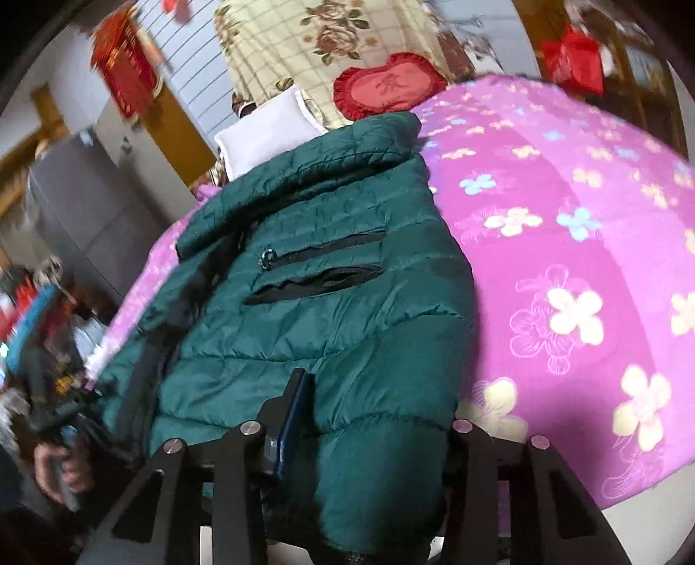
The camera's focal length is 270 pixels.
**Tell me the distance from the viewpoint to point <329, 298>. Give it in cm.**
About 14.5 cm

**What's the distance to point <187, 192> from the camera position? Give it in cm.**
About 138.4 cm

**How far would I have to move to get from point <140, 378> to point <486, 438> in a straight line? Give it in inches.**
About 9.4 in

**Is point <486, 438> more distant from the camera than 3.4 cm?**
Yes

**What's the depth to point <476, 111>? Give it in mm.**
About 405 mm

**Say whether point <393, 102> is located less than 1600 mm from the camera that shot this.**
Yes

